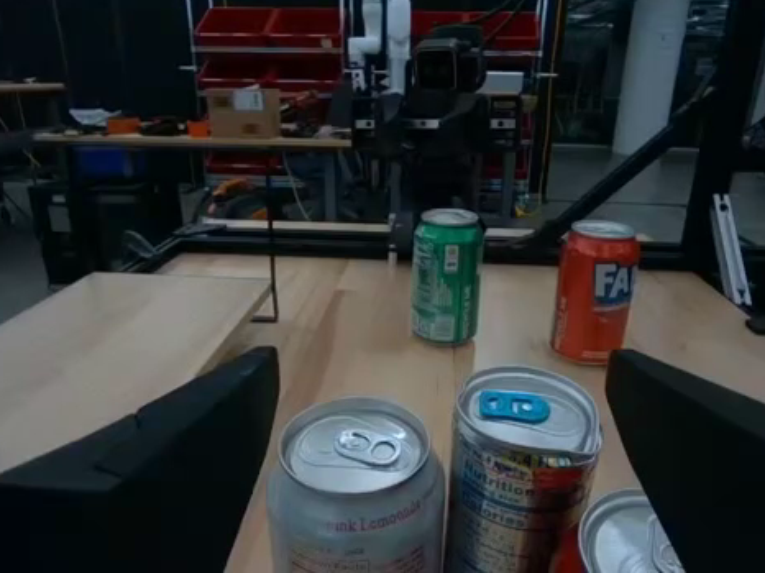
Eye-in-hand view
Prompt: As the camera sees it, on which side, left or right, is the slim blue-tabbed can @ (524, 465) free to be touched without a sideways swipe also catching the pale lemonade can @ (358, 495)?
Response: right

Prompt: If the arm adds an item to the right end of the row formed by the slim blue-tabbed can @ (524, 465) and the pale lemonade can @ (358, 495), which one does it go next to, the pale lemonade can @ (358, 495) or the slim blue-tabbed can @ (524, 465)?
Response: the slim blue-tabbed can

